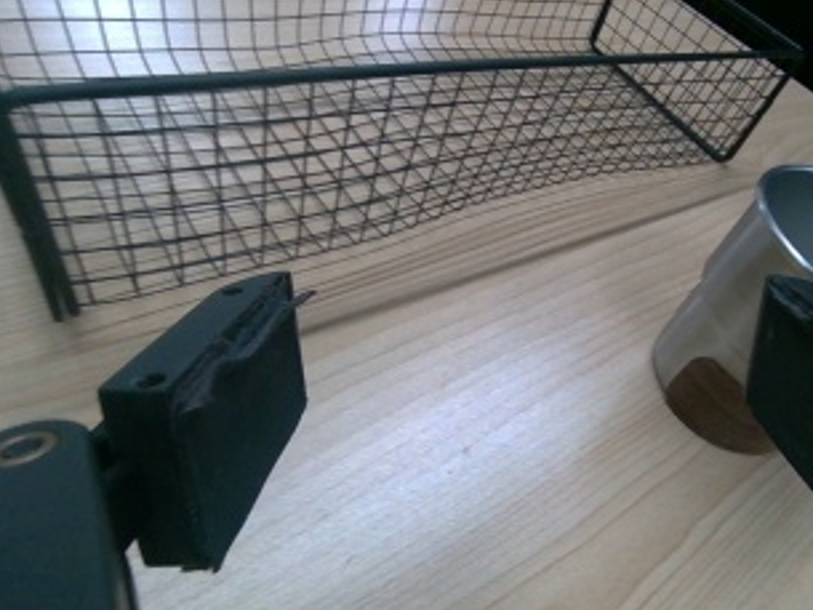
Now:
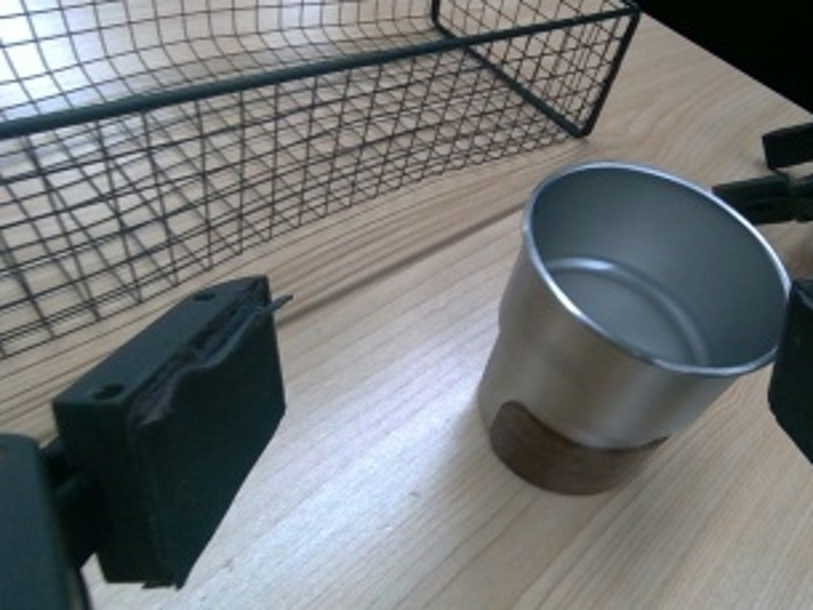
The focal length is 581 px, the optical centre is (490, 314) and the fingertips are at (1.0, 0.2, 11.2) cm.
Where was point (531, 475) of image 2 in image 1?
[703, 427]
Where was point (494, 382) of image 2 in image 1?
[680, 342]
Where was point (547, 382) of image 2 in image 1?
[742, 343]
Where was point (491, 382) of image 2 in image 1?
[675, 343]
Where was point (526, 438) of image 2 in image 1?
[712, 391]
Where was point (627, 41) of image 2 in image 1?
[785, 79]
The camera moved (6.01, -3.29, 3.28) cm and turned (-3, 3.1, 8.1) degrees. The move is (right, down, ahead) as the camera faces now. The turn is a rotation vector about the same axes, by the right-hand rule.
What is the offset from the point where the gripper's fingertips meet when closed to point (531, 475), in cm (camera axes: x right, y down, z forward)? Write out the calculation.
Same point in image 1: (703, 427)
Lens distortion: small
Corrected for the turn = (703, 427) rotated by (3, -3.1, -8.1) degrees = (678, 366)
Parallax in x = 678 - 531 = 147 px
Pixels from centre = 678 - 490 = 188 px
Depth = (focal length × move right - pixels from centre × move ahead) / parallax = (581 × 6.01 - 188 × 3.28) / 147 = (3491.81 - 616.64) / 147 = 2875.17 / 147 = 19.6 cm
Right of the camera = (x - centre x) × depth / focal length = (531 - 490) × 19.6 / 581 = 1.4 cm
Down from the camera = (y - centre y) × depth / focal length = (475 - 314) × 19.6 / 581 = 5.4 cm
From the fingertips = (right, down, depth) - fingertips = (1.4, 5.4, 19.6) - (1.0, 0.2, 11.2) = (0.4, 5.2, 8.4) cm
If I closed now, would that point be between the fingertips? no
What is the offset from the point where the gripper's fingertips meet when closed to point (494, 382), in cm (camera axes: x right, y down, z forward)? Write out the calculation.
Same point in image 1: (680, 342)
Lens distortion: small
Corrected for the turn = (680, 342) rotated by (3, -3.1, -8.1) degrees = (646, 287)
Parallax in x = 646 - 494 = 152 px
Pixels from centre = 646 - 490 = 156 px
Depth = (focal length × move right - pixels from centre × move ahead) / parallax = (581 × 6.01 - 156 × 3.28) / 152 = (3491.81 - 511.68) / 152 = 2980.13 / 152 = 19.6 cm
Right of the camera = (x - centre x) × depth / focal length = (494 - 490) × 19.6 / 581 = 0.1 cm
Down from the camera = (y - centre y) × depth / focal length = (382 - 314) × 19.6 / 581 = 2.3 cm
From the fingertips = (right, down, depth) - fingertips = (0.1, 2.3, 19.6) - (1.0, 0.2, 11.2) = (-0.9, 2.1, 8.4) cm
If I closed now, would that point be between the fingertips? no
